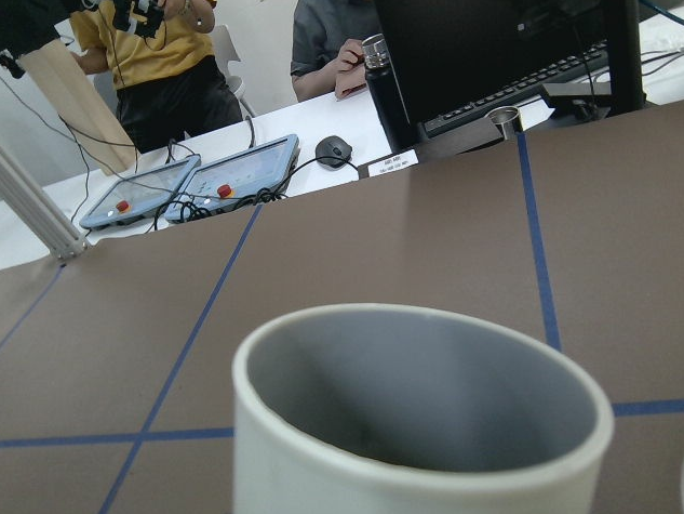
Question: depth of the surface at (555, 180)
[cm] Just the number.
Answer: 55.9

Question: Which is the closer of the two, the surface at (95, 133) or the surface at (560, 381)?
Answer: surface at (560, 381)

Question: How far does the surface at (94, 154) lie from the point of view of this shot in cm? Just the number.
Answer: 155.5

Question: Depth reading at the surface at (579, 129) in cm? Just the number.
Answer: 61.3

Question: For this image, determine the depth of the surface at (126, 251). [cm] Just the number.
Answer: 86.0

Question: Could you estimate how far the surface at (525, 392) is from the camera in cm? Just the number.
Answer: 13.2

